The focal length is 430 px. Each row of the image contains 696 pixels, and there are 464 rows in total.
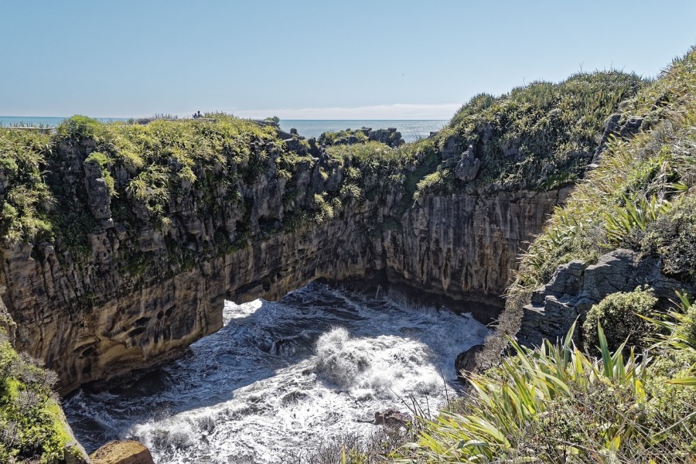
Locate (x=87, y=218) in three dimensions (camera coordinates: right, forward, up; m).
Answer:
(-9.77, 16.16, 0.51)

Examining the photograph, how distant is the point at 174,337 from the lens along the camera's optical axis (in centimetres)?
1934

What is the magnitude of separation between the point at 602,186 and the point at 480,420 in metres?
9.14

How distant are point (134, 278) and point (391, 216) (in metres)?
15.5

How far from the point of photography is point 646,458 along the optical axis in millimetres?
4547

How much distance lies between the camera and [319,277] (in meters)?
26.2

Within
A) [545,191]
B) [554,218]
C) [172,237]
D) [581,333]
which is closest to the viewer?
[581,333]

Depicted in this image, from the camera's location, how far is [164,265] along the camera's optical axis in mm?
18156

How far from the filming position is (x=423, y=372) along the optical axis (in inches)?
814

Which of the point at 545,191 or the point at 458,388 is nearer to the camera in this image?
the point at 458,388

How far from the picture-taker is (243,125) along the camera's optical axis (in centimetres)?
2294

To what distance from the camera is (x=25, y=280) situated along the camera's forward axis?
14.3 meters

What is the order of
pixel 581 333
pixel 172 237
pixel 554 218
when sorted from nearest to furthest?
1. pixel 581 333
2. pixel 554 218
3. pixel 172 237

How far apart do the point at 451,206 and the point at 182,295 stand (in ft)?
50.6

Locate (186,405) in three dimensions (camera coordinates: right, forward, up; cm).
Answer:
(-666, 1778, -717)

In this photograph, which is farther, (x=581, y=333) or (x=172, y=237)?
(x=172, y=237)

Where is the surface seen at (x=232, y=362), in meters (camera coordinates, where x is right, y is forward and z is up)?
(-5.70, 21.23, -6.43)

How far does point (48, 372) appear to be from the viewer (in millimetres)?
11984

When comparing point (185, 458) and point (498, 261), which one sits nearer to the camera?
point (185, 458)

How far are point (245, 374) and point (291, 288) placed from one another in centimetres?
554

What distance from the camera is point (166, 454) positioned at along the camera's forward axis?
15289 mm

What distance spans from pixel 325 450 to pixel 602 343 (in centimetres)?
860

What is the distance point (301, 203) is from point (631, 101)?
53.5 ft
